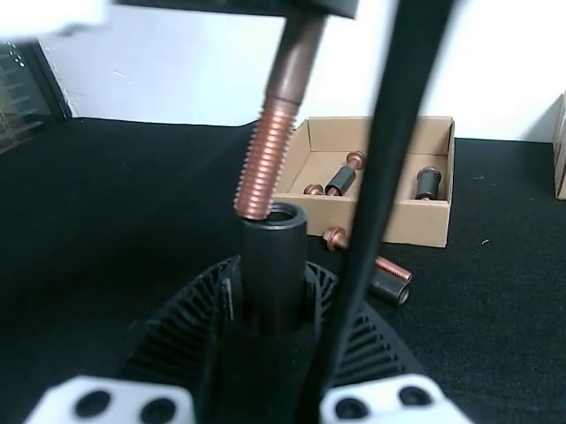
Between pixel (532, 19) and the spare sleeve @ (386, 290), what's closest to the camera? The spare sleeve @ (386, 290) is nearer the lens.
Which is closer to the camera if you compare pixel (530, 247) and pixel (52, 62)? Pixel (530, 247) is in front.
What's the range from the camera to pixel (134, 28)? 50.4 cm.
